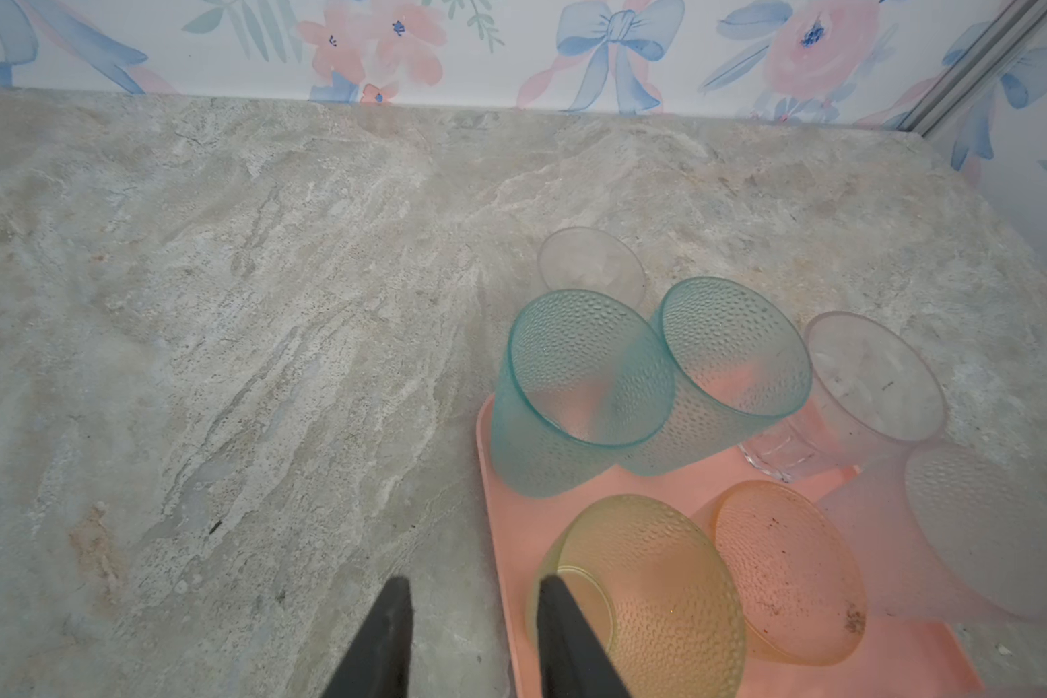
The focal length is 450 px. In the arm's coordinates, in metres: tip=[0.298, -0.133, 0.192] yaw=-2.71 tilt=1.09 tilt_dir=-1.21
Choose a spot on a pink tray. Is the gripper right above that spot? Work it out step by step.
Pink tray: at (909, 664)
Going straight down, the gripper lands at: (427, 652)
Error right in the image ≈ 0.289 m
Error up in the image ≈ -0.006 m
Image right, in the arm's axes = (cos(yaw), sin(yaw)) = (cos(-2.71), sin(-2.71)) = (-0.908, -0.418)
Image up, in the arm's axes = (-sin(yaw), cos(yaw)) = (0.418, -0.908)
Move = error right * image right + error up * image up = 0.289 * (-0.908, -0.418) + (-0.006) * (0.418, -0.908) = (-0.265, -0.115) m
Target = tip + move = (0.298, -0.133) + (-0.265, -0.115) = (0.033, -0.248) m
Distance to move = sqrt((-0.265)^2 + (-0.115)^2) = 0.289 m
Lined up (within 0.02 m)? 0.289 >= 0.02, so no
